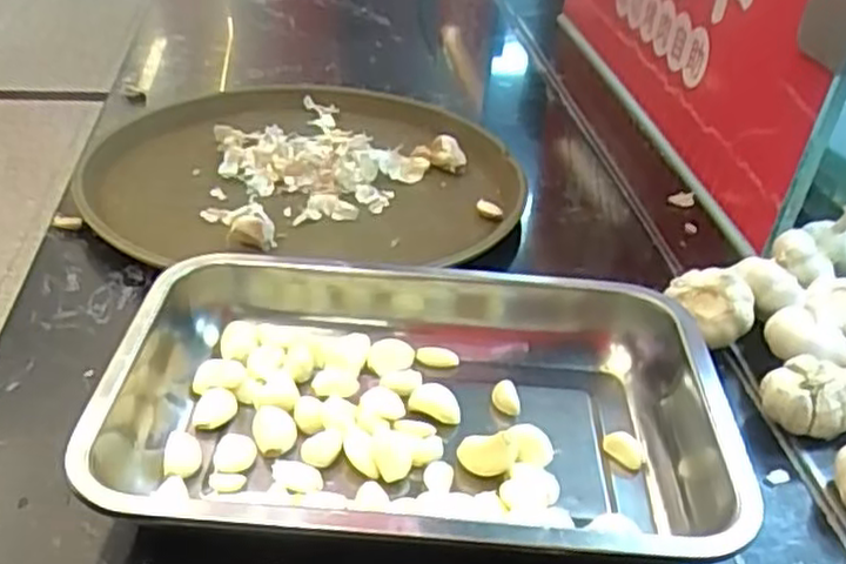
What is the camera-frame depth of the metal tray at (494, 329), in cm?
45.7
